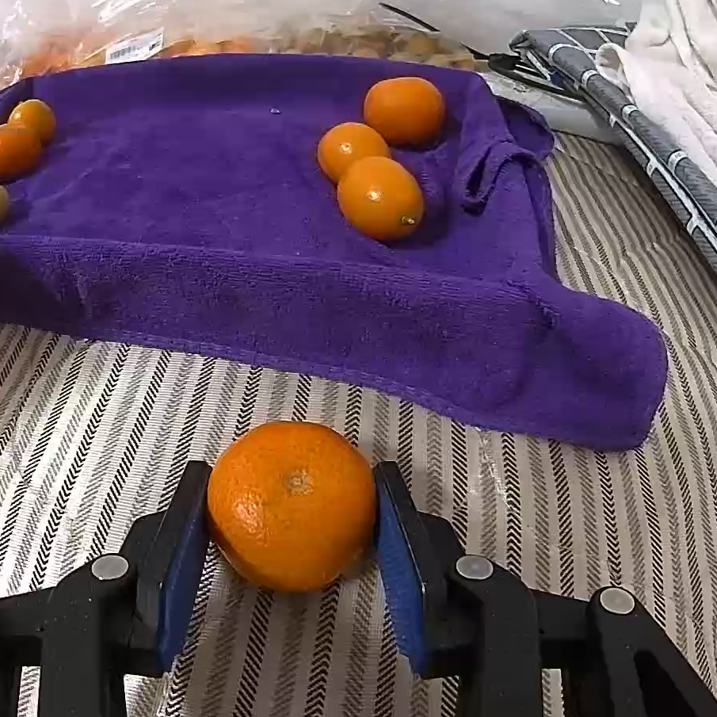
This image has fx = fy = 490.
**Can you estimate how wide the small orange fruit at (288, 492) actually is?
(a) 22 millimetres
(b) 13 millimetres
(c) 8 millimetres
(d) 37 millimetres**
(d)

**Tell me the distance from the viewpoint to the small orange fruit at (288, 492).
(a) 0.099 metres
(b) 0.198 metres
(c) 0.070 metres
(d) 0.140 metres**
(a)

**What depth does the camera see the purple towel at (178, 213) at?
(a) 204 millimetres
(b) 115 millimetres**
(a)

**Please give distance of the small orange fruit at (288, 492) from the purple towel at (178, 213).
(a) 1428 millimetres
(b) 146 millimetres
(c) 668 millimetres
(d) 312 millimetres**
(b)

